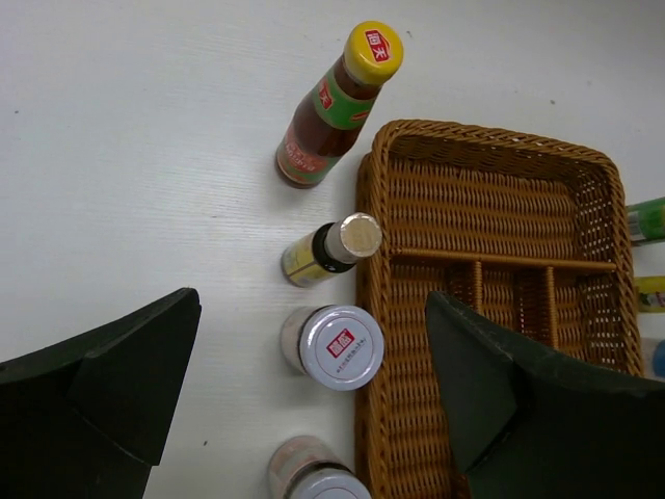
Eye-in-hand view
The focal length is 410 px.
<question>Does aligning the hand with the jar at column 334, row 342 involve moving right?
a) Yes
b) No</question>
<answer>a</answer>
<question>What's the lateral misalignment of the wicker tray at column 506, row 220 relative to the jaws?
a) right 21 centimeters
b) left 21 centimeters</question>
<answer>a</answer>
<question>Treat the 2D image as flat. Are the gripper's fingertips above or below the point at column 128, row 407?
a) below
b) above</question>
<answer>b</answer>
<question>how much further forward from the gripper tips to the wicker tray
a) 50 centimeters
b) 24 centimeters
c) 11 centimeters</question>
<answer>b</answer>
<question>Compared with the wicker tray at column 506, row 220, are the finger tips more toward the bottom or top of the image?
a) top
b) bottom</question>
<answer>b</answer>
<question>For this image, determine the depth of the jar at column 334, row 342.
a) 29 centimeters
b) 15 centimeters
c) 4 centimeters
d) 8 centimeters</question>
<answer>a</answer>
